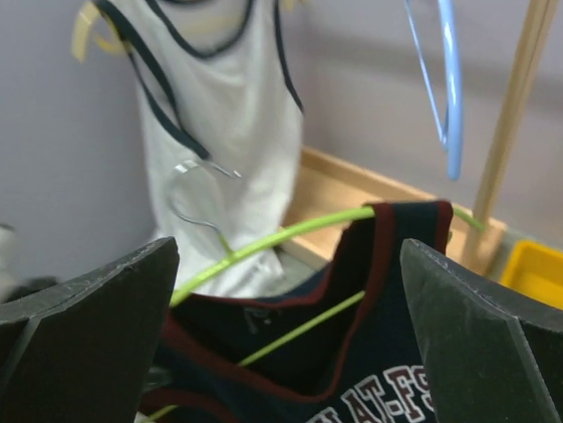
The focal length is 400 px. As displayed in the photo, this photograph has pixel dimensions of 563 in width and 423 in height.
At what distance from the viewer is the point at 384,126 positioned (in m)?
0.78

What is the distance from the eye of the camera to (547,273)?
24.59 inches

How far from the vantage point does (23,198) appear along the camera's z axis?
2.124 feet

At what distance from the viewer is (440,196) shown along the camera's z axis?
79.5cm

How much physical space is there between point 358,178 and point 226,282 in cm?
35.1

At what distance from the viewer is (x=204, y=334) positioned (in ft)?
1.11

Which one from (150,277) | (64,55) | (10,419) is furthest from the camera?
(64,55)

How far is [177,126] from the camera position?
622 mm

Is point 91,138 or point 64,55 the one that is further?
point 91,138

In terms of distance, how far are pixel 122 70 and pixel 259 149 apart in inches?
10.67

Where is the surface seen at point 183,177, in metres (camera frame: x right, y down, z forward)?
(-0.156, -0.055, 0.633)

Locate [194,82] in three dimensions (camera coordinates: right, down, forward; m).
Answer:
(-0.135, -0.199, 0.611)

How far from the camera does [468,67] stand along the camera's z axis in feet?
1.97

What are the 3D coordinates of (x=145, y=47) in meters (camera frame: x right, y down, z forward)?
(-0.189, -0.227, 0.547)

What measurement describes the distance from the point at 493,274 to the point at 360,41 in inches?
18.58

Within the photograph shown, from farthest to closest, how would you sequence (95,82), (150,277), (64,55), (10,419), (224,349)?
(95,82) → (64,55) → (224,349) → (150,277) → (10,419)

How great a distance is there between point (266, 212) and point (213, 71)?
0.872ft

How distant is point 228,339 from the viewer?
34.9 centimetres

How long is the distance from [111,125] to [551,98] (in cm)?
71.5

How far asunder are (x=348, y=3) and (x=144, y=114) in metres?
0.39

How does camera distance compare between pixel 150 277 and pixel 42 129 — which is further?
pixel 42 129

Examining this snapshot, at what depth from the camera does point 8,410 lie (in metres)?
0.07
